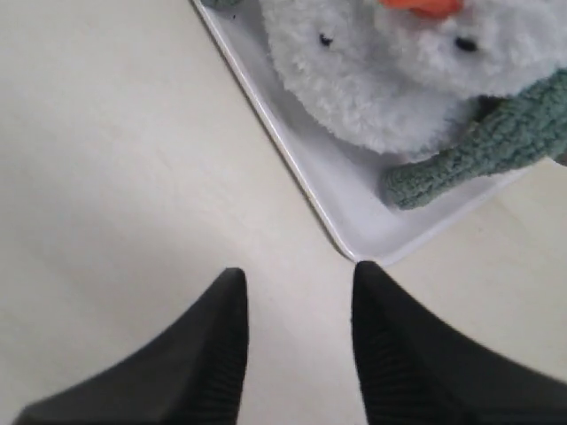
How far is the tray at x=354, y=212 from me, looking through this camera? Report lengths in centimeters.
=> 30
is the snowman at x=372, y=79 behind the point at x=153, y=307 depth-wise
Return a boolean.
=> false
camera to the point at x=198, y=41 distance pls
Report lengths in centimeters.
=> 28
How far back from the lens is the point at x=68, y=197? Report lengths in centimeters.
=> 26
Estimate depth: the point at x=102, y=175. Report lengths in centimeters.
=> 26
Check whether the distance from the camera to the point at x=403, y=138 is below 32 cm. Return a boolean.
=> true
